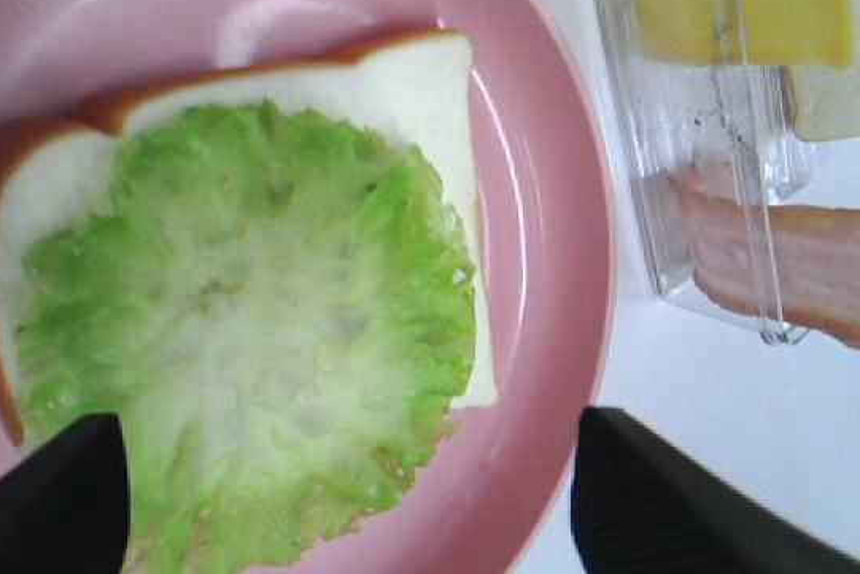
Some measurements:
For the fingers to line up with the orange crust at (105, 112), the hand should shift 5.0 cm left.
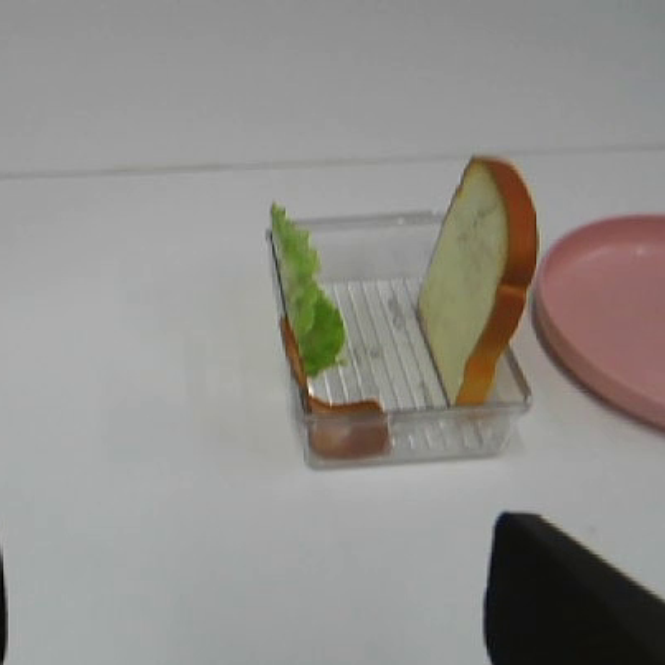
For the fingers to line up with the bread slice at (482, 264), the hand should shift 14.4 cm right.
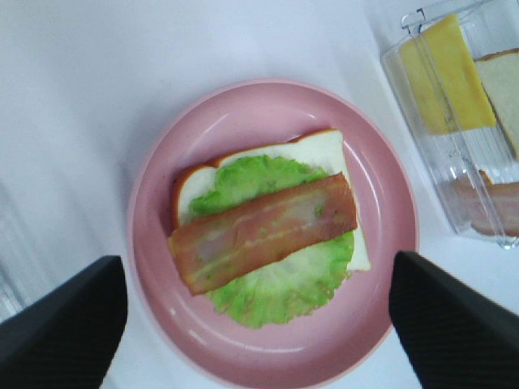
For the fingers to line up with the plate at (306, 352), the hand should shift 3.6 cm right.
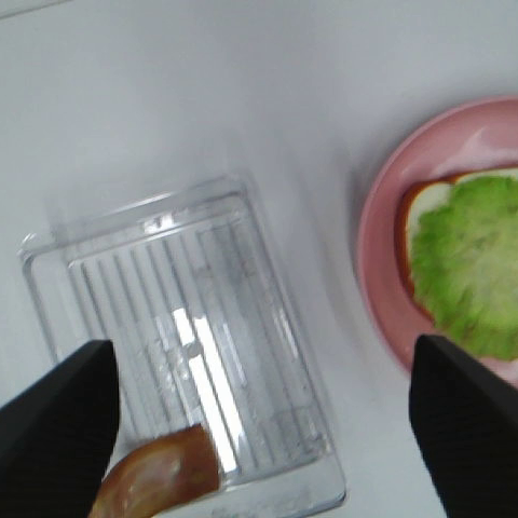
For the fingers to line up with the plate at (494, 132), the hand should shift 15.3 cm right.
